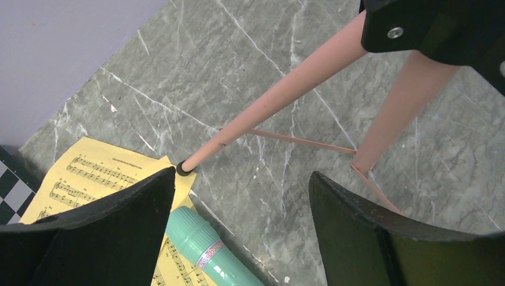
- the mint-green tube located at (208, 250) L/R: Left
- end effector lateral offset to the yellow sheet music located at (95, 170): 0.216 metres to the left
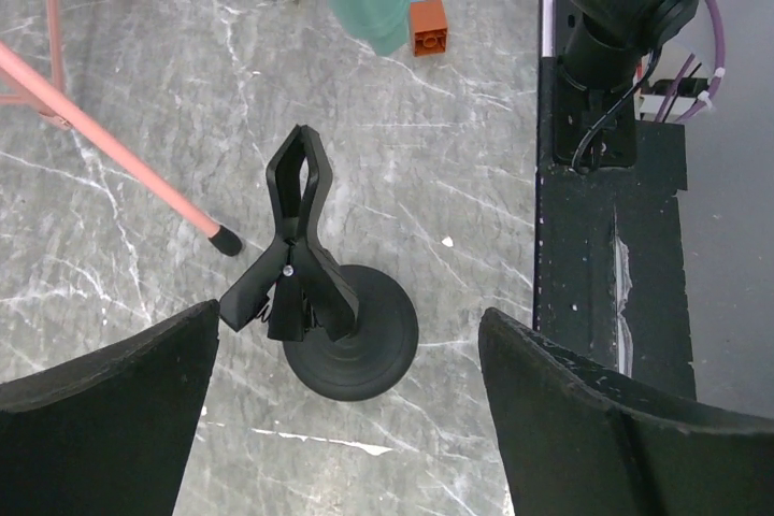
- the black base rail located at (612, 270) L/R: Right
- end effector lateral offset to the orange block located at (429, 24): 0.062 metres to the right
